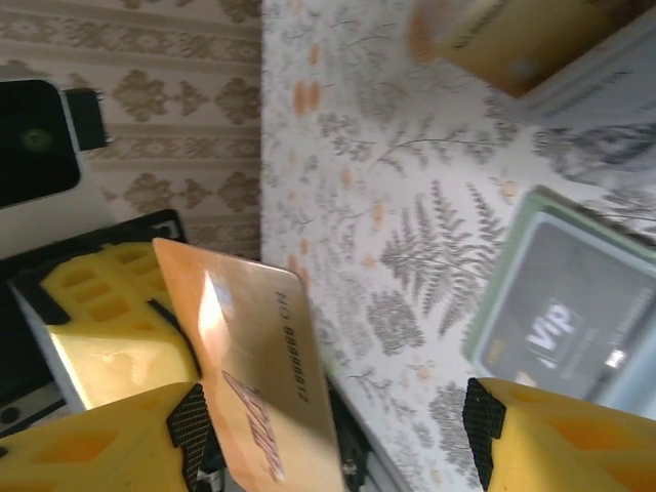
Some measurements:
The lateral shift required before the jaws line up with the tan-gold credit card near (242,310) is 2.0cm to the left.
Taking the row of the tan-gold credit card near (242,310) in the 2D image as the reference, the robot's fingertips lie below it.
